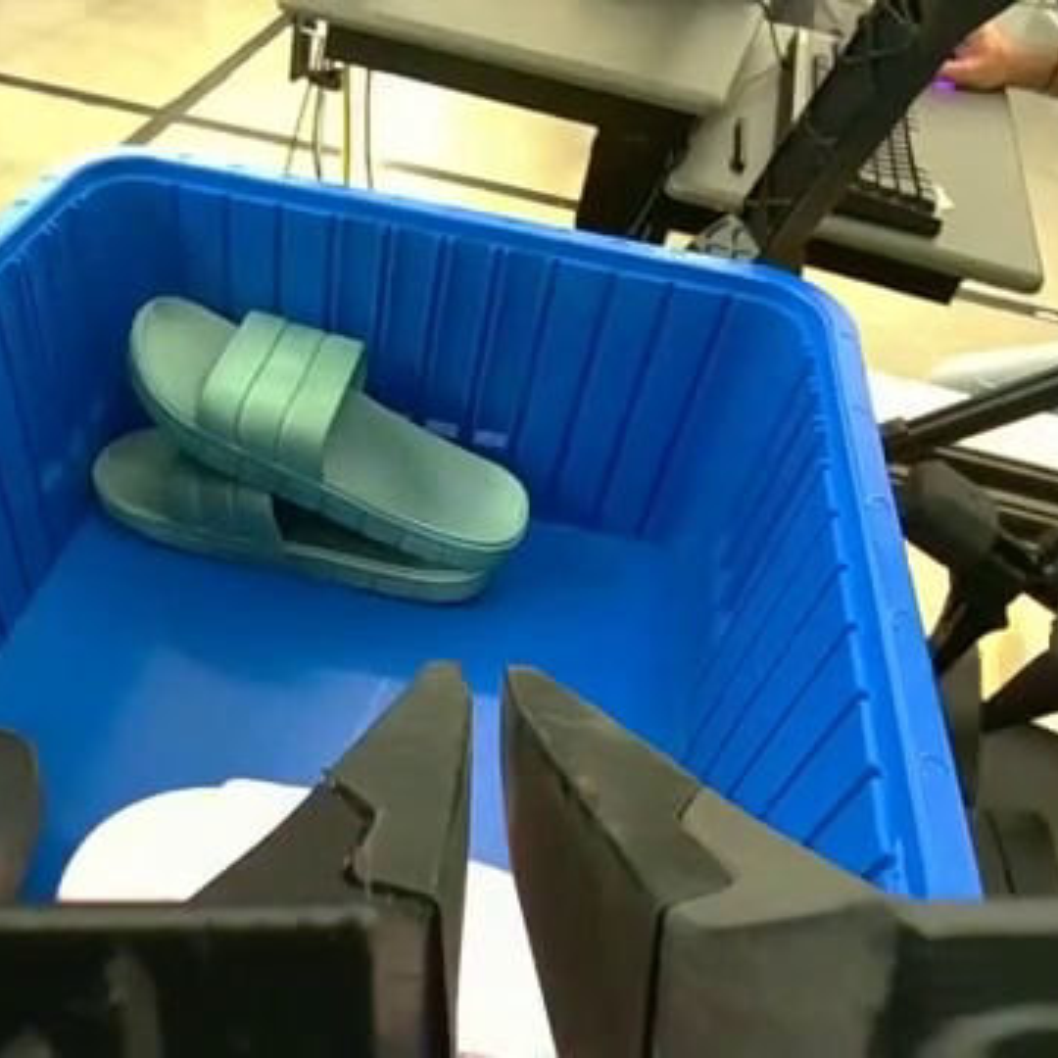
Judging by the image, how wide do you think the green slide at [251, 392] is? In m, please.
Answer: 0.092 m
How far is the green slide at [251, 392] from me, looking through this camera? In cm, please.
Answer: The depth is 52.3 cm.
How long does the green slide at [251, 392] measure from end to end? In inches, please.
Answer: Probably 9.9 in.
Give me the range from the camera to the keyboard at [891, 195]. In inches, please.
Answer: 34.0 in, roughly.
